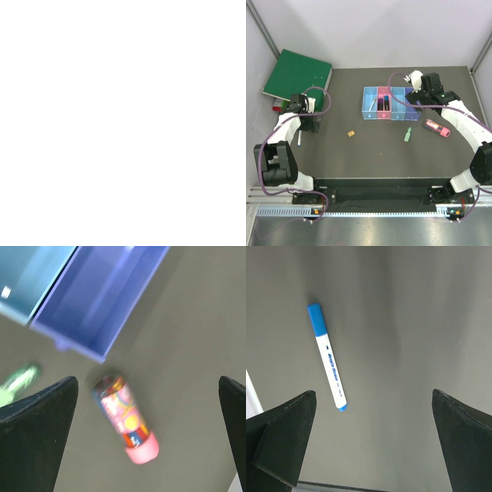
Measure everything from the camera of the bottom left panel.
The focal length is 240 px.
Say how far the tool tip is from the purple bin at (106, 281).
188 mm
